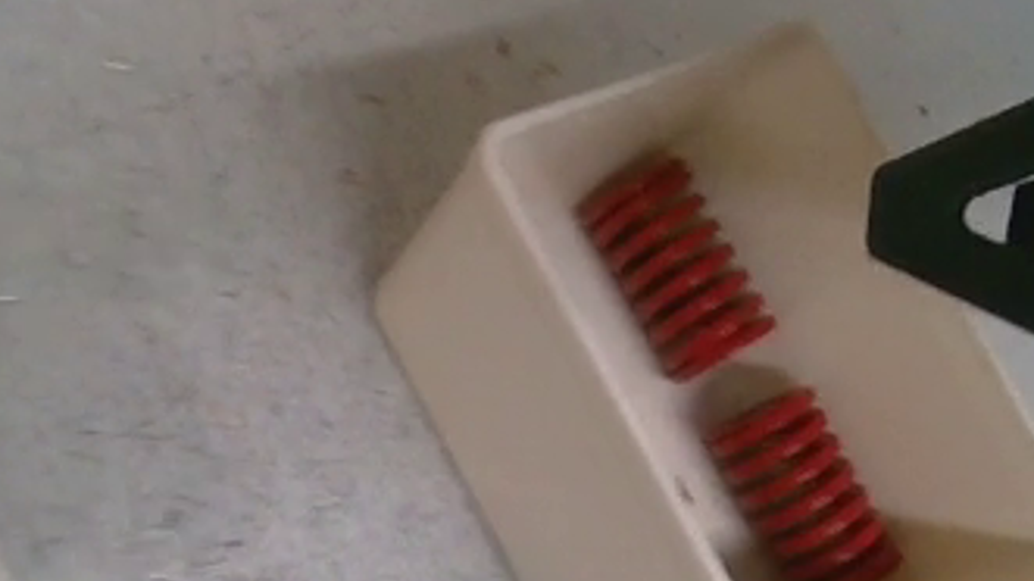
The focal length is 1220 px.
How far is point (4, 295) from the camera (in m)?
0.255
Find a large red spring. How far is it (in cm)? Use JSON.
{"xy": [695, 304], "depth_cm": 30.7}
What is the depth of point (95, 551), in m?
0.249
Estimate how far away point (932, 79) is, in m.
0.425
